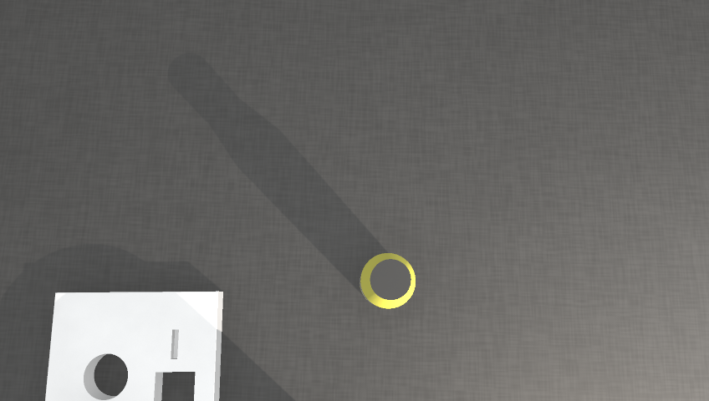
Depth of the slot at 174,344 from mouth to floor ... 0.7 centimetres
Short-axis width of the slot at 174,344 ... 0.6 centimetres
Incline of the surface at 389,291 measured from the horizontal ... 0°
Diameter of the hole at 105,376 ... 3.9 centimetres
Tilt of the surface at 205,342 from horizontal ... 0°
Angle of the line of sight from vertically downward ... 10°
